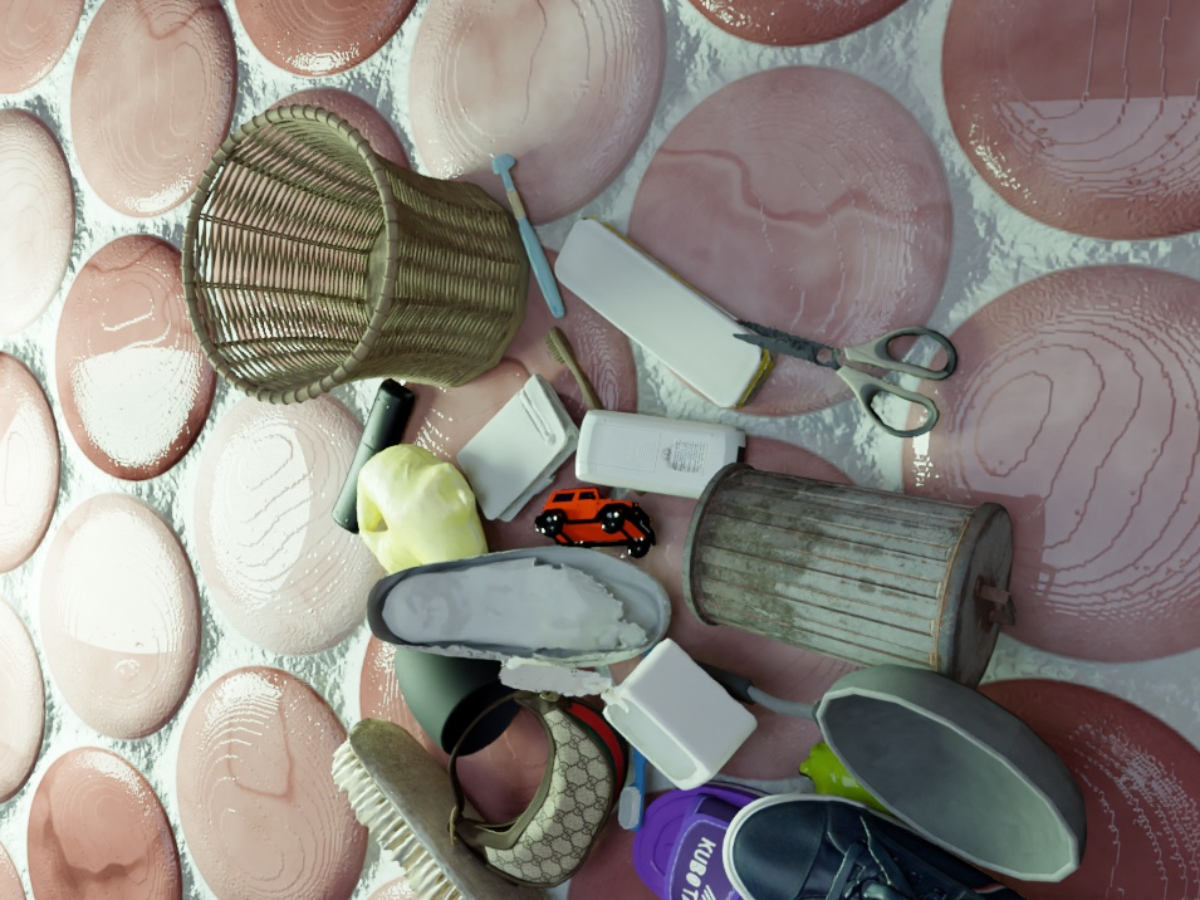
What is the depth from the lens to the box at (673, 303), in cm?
92.3
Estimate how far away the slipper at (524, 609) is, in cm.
94.1
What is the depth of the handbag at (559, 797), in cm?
95.2
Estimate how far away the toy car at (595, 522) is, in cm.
93.9
